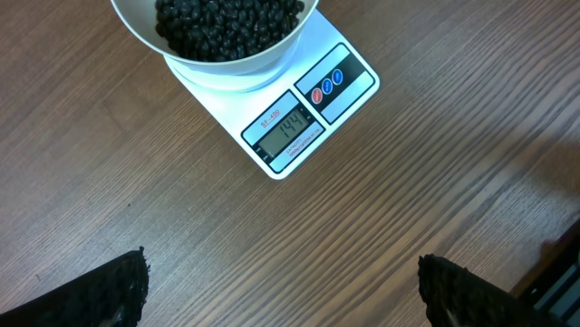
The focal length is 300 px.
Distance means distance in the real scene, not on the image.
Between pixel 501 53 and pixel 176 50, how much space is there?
1.128 ft

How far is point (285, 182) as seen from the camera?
309mm

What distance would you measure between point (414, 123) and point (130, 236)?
322 mm

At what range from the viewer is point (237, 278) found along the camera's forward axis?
0.301 metres

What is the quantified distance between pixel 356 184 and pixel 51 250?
0.322m

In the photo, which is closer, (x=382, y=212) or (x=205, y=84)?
(x=205, y=84)

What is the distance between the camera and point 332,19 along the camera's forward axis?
1.059 feet

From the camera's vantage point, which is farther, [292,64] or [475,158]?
[475,158]

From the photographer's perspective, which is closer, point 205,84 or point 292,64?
point 205,84

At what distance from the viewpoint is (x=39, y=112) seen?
12.16 inches

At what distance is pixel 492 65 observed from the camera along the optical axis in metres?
0.323

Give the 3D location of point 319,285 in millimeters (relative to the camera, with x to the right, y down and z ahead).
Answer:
(29, 125, 303)

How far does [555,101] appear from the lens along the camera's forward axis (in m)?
0.322

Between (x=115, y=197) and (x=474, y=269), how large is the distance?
1.259ft

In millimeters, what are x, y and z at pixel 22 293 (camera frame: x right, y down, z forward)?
(-272, 130, 295)

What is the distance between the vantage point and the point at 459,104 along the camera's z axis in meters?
0.319

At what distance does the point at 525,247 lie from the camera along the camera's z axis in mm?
310
